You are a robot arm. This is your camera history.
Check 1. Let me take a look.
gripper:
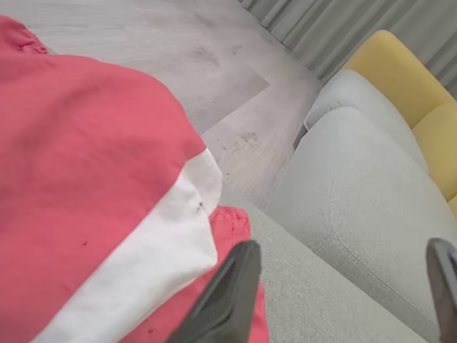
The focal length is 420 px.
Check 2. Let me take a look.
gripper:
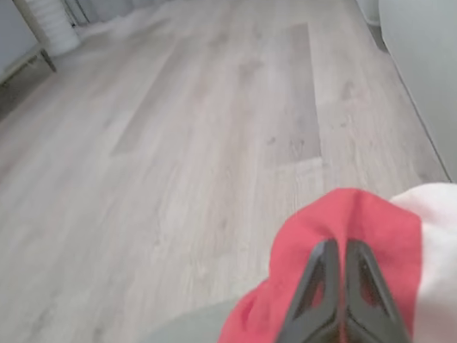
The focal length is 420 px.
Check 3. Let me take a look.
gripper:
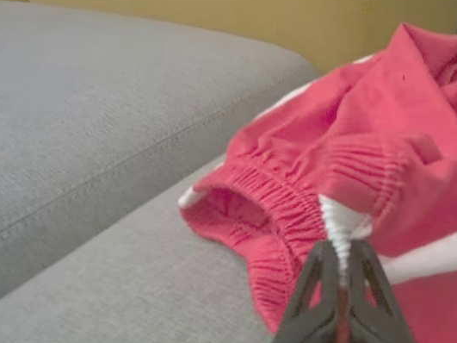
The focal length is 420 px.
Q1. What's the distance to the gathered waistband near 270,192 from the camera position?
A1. about 0.18 m

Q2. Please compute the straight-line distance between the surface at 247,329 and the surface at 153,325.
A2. about 0.04 m

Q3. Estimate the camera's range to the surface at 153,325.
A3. about 0.19 m

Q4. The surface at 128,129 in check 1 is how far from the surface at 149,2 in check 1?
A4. about 1.93 m

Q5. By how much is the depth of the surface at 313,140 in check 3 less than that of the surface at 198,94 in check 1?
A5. 1.37 m

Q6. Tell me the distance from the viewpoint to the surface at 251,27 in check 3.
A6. about 0.70 m

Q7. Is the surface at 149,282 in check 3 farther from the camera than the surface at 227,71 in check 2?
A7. no

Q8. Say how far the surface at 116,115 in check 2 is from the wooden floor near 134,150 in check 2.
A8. about 0.36 m

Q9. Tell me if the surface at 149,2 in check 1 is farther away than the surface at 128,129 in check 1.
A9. yes

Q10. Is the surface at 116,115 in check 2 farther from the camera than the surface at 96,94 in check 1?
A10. yes

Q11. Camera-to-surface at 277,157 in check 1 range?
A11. about 1.63 m

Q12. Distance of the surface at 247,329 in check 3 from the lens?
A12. about 0.17 m

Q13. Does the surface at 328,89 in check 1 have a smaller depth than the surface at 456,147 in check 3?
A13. no

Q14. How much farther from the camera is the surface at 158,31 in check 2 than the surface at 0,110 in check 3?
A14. 2.29 m

